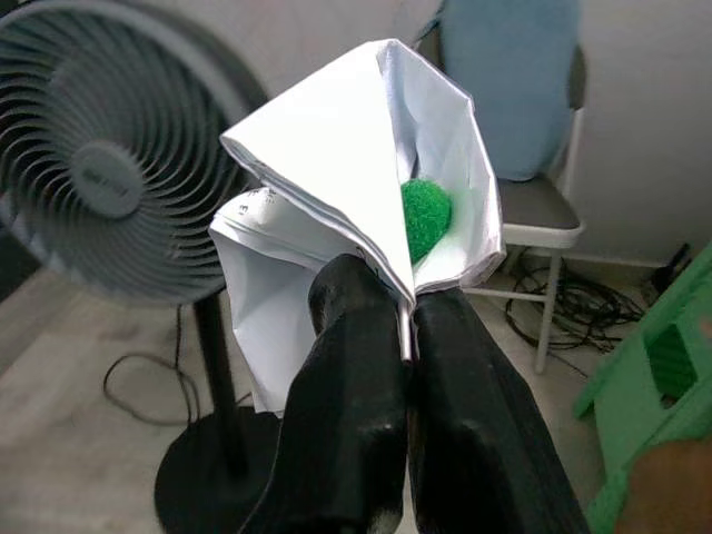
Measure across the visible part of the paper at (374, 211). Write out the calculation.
Physical span ≈ 6.9 cm
Opposite edges: (220, 259), (492, 176)
Span in the image = √((492 - 220)² + (259 - 176)²) = 284 px
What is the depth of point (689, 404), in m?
0.644
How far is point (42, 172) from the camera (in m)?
0.381
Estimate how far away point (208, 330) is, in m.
0.622
